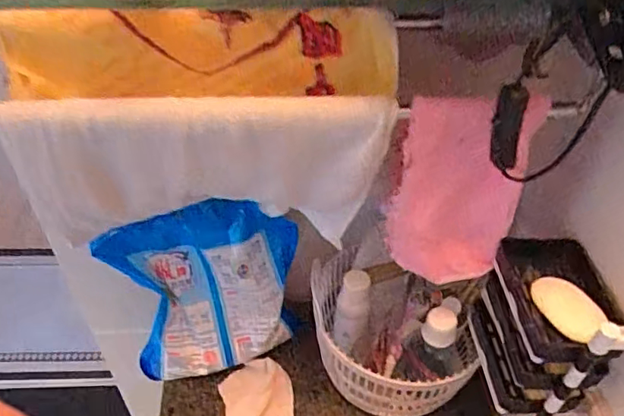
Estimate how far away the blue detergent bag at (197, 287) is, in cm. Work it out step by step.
Opposite edges: (88, 246), (297, 246)
True size ≈ 25.9 cm
Size in the image = 297 - 88 = 209 px
Focal length ≈ 540 px
Depth = focal length · true size / size in the image = 540 · 25.9 / 209 = 66.9 cm
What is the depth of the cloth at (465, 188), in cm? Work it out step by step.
Opposite edges: (484, 98), (424, 278)
True size ≈ 17.2 cm
Size in the image = √((484 - 424)² + (278 - 98)²) = 190 px
Depth = focal length · true size / size in the image = 540 · 17.2 / 190 = 48.9 cm
